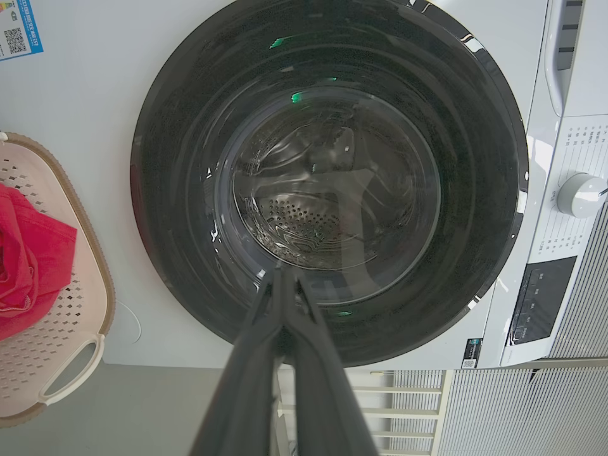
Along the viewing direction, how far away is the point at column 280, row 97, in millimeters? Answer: 335 mm.
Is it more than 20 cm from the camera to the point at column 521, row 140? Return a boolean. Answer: True
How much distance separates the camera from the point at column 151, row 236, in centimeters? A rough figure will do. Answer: 36 cm.
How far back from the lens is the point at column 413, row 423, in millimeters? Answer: 1464 mm.
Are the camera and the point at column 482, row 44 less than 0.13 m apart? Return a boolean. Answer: False
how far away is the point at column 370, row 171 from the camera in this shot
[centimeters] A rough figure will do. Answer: 38 cm.
